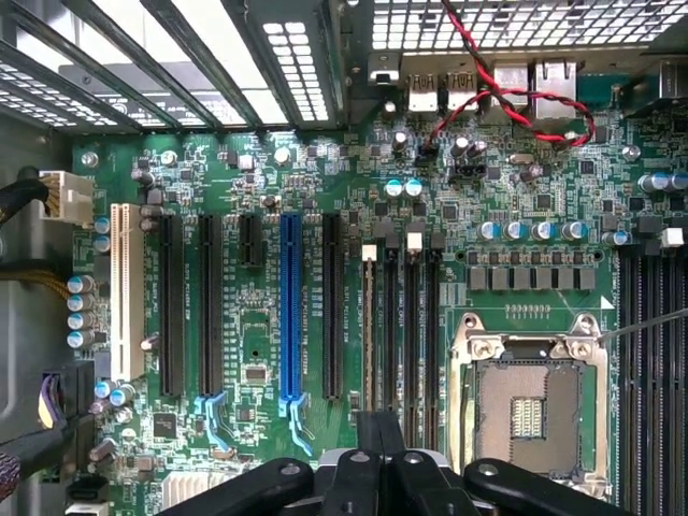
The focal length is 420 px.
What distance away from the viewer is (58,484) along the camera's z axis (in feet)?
0.642

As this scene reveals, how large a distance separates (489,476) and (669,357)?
17.0 cm

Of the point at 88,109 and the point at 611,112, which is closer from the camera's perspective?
the point at 88,109

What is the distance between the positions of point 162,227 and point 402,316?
0.411ft

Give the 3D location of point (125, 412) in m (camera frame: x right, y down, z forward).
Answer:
(-0.112, 0.077, 0.216)

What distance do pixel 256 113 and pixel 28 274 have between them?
0.429 ft

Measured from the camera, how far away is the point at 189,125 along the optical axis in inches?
8.17

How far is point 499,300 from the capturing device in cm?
20.8

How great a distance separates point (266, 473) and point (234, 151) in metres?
0.166

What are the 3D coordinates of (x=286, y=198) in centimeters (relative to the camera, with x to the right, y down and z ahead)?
(-2.9, -3.3, 21.4)

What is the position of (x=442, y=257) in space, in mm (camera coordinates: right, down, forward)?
(46, -3, 195)

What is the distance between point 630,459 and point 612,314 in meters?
0.071

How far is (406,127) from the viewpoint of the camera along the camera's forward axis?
21.0 centimetres

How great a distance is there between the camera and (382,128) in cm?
21.1

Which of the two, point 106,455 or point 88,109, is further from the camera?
point 106,455

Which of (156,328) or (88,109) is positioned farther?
(156,328)

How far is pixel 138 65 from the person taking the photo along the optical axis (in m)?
0.143

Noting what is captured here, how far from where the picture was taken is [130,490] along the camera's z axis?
217 mm

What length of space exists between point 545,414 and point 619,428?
0.122ft

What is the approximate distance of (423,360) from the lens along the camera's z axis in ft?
0.687

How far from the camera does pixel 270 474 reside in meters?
0.087
